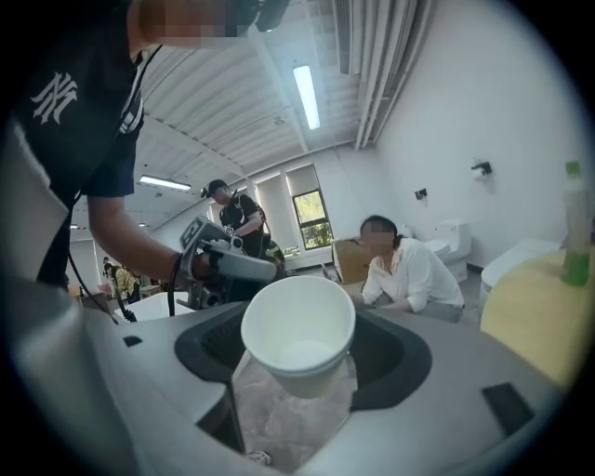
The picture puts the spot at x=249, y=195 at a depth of 349 centimeters.
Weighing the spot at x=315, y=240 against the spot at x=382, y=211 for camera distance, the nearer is the spot at x=382, y=211.
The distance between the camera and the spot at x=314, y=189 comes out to 326 centimeters.
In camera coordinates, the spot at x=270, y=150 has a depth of 277 centimeters.
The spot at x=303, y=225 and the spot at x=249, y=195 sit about 161 centimeters from each other.
